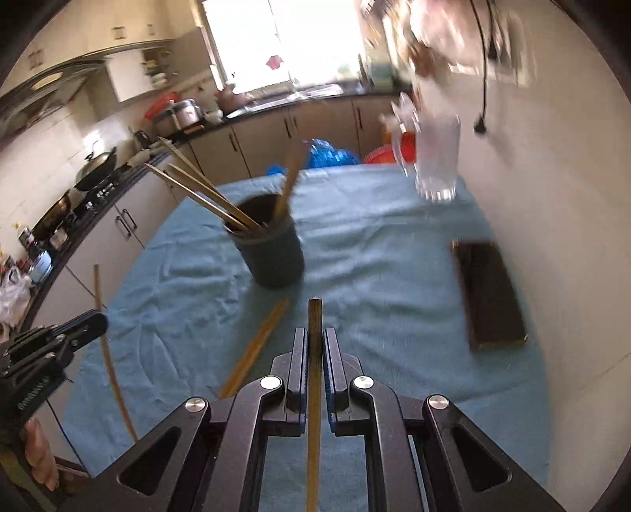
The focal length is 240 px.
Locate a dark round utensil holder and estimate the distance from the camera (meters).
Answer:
[270,248], 0.265 meters

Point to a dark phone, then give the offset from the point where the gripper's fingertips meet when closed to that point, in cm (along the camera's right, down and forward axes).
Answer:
(489, 291), offset (21.7, -1.3, 10.7)

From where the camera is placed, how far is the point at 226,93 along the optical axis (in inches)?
52.07

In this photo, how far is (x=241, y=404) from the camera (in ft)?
0.220

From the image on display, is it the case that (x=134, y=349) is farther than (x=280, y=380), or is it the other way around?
(x=134, y=349)

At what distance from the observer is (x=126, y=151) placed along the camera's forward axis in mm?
1263

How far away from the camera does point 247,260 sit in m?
0.285

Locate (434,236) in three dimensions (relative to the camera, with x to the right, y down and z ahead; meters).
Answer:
(0.184, -0.054, 0.325)

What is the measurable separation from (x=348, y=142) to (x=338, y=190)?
101.7 cm

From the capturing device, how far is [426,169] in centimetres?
36.0

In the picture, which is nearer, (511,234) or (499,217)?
(511,234)

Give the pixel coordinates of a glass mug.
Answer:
[435, 158]

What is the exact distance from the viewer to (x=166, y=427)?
0.052m

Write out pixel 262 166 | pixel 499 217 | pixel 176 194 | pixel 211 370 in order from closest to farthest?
pixel 211 370 < pixel 499 217 < pixel 176 194 < pixel 262 166

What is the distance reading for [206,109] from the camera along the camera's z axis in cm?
156.7

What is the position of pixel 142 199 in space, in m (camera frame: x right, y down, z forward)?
(-0.889, -0.382, 1.013)

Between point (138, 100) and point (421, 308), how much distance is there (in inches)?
86.58

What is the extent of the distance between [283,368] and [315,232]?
307 mm

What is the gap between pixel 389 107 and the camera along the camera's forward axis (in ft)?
3.454

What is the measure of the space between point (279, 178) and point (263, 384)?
53.9 cm
